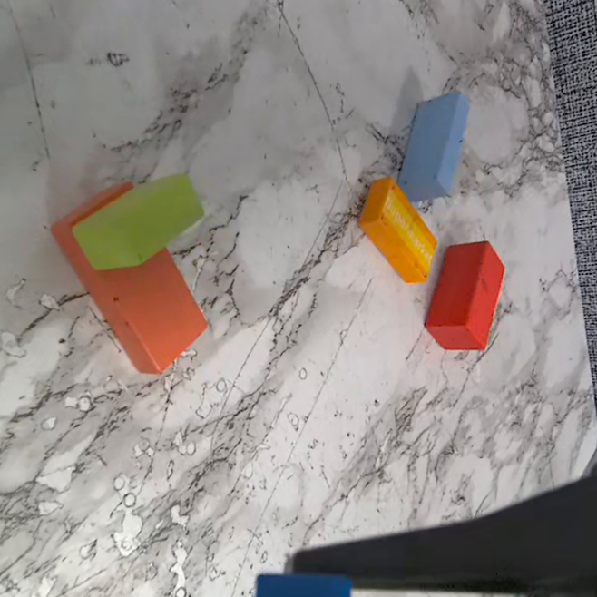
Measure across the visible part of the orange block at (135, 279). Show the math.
True size: about 3.2 cm
Opposite edges: (96, 303), (171, 257)
Size in the image = sqrt((171 - 96)^2 + (303 - 257)^2) = 88 px
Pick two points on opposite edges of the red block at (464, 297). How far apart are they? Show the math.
True size: about 6.6 cm
Opposite edges: (452, 349), (478, 243)
Size in the image = sqrt((478 - 452)^2 + (349 - 243)^2) = 109 px
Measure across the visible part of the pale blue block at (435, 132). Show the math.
True size: about 6.4 cm
Opposite edges: (421, 201), (444, 95)
Size in the image = sqrt((444 - 421)^2 + (201 - 95)^2) = 108 px
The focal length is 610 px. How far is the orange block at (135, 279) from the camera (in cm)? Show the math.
Distance = focal length * true size / size in the image = 610 * 3.2 / 88 = 22.2 cm
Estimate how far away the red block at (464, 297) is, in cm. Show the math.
Distance = focal length * true size / size in the image = 610 * 6.6 / 109 = 36.9 cm
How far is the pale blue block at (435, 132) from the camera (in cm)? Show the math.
Distance = focal length * true size / size in the image = 610 * 6.4 / 108 = 36.1 cm
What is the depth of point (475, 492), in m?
0.444
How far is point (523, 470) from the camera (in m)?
0.505
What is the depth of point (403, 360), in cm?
37.2
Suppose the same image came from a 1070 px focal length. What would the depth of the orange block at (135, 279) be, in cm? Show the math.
Distance = focal length * true size / size in the image = 1070 * 3.2 / 88 = 38.9 cm
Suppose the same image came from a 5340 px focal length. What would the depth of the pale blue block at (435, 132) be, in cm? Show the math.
Distance = focal length * true size / size in the image = 5340 * 6.4 / 108 = 316.4 cm
